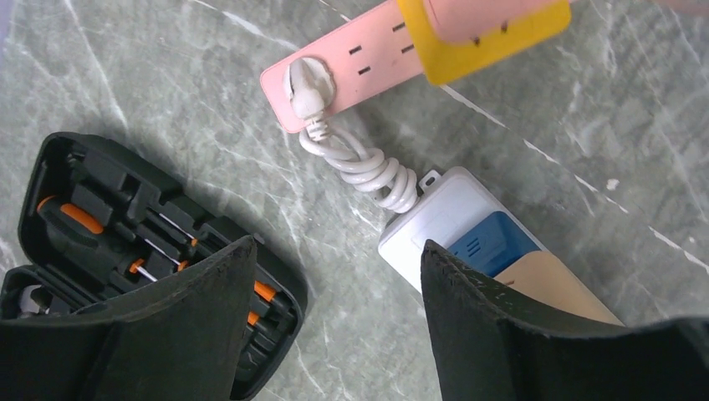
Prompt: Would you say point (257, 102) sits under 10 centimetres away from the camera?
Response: no

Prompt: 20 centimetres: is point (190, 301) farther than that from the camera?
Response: no

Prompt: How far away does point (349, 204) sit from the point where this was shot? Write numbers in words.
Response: twenty-seven centimetres

